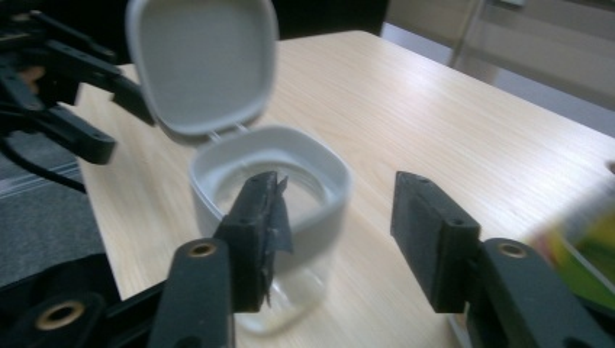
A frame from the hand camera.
3D distance between the spot at [382, 292] and the spot at [357, 67]:
0.414 metres.
the spot at [134, 331] vs the spot at [357, 67] farther:
The spot at [357, 67].
the spot at [435, 318] range from camera:
0.212 metres.
line length the spot at [435, 318] to the spot at [448, 76]:
0.455 metres.
the spot at [448, 76] depth (from camera):
0.544 metres.
the spot at [258, 102]-the spot at [382, 292] closer to camera:
The spot at [258, 102].
distance from camera to the spot at [567, 35]:
1.178 metres.
